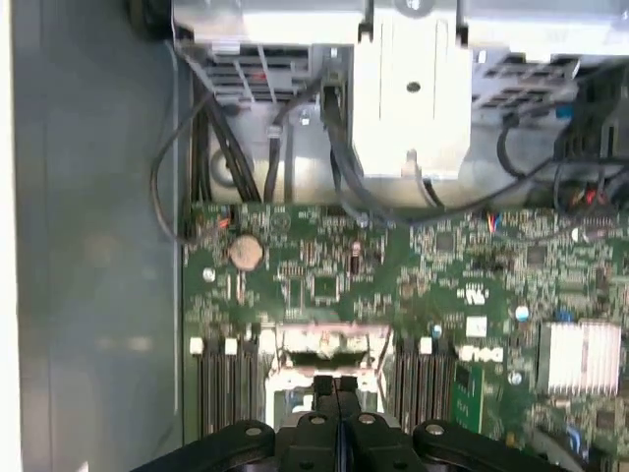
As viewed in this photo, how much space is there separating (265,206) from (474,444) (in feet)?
0.577

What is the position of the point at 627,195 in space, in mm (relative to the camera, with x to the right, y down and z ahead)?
(198, -28, 243)

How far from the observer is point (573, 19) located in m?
0.157

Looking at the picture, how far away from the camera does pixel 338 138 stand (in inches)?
6.62

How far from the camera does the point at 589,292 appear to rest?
0.245 m

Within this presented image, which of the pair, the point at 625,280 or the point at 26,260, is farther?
the point at 625,280

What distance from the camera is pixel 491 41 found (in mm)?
158

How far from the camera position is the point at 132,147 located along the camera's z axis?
0.579 feet

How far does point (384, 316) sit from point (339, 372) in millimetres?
44

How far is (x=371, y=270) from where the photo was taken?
0.243 metres

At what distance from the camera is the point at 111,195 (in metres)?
0.159

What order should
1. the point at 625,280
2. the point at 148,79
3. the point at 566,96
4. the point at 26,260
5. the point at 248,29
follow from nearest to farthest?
1. the point at 26,260
2. the point at 248,29
3. the point at 148,79
4. the point at 566,96
5. the point at 625,280

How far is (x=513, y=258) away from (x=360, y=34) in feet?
0.547

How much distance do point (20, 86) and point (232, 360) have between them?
0.180m

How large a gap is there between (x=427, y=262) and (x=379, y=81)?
12.5 centimetres

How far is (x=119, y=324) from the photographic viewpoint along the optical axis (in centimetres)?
16.8

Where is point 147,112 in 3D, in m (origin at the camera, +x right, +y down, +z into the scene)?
(-0.081, -0.063, 0.192)

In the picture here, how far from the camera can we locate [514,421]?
0.249m

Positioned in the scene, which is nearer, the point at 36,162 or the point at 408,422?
the point at 36,162

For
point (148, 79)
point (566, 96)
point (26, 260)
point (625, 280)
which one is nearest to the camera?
point (26, 260)

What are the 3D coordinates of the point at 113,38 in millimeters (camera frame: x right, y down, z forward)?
(-81, -82, 157)

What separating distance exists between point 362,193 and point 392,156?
0.029 m

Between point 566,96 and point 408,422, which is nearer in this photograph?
point 566,96
